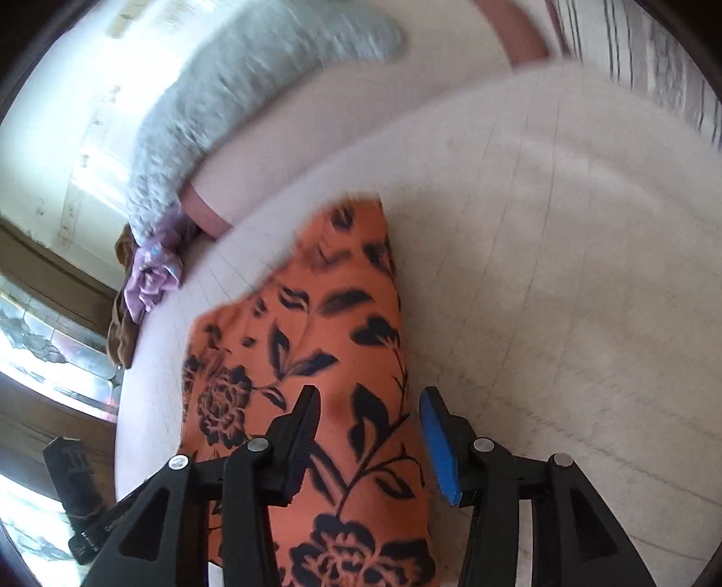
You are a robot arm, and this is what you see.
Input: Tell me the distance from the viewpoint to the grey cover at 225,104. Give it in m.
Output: 0.282 m
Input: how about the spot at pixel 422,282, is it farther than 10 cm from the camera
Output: yes
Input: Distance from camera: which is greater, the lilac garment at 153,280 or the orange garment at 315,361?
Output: the lilac garment
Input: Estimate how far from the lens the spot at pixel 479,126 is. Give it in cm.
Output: 24.0 cm
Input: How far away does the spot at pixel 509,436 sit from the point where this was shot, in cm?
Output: 13.0 cm
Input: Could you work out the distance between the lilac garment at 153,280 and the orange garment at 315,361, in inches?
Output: 24.3 in
